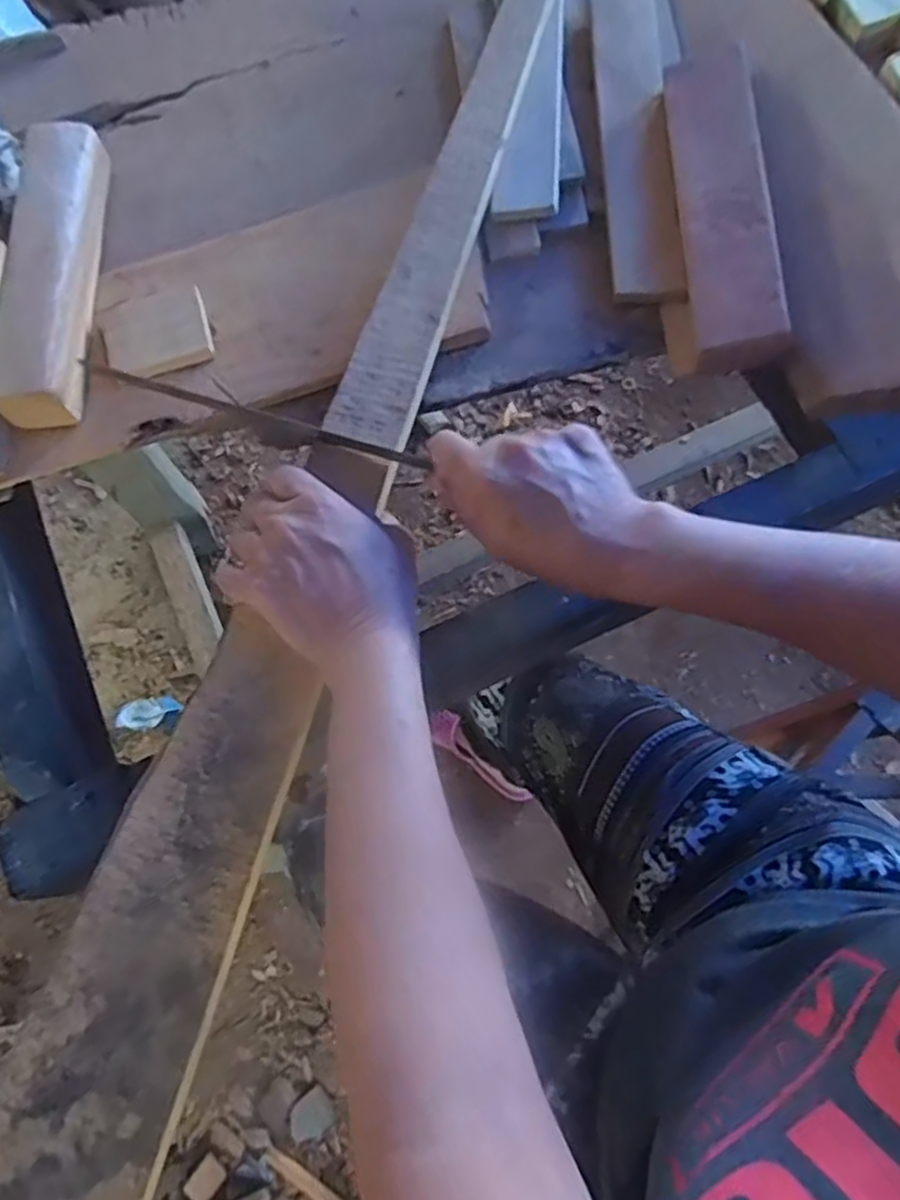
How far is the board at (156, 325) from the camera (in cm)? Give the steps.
Edge pixels: (104, 350), (209, 320)
True span ≈ 7.1 cm
Span in the image = √((209 - 104)² + (350 - 320)²) = 109 px
Focal length ≈ 750 px
Depth = focal length × true span / span in the image = 750 × 7.1 / 109 = 48.9 cm
